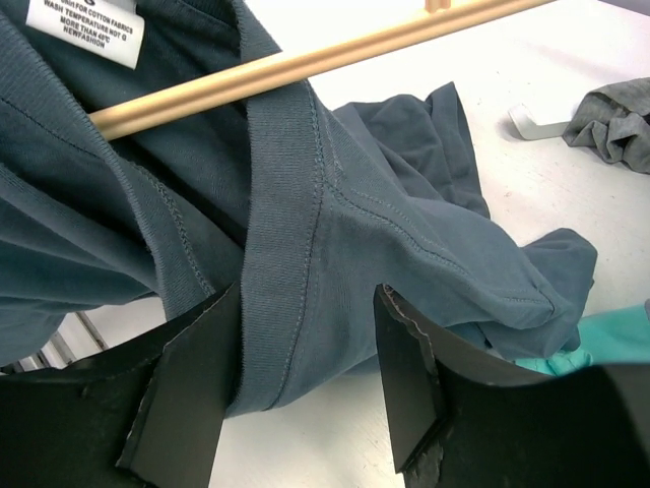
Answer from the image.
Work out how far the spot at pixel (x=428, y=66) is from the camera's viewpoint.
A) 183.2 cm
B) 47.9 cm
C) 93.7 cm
B) 47.9 cm
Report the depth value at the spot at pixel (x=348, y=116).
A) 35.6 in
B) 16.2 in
B) 16.2 in
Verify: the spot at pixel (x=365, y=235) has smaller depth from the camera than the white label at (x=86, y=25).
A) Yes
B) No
B) No
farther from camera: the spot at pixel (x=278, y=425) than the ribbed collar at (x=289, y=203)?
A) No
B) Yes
B) Yes
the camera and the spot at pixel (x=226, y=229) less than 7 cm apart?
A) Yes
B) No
B) No
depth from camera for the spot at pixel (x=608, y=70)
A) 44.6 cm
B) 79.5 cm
A) 44.6 cm
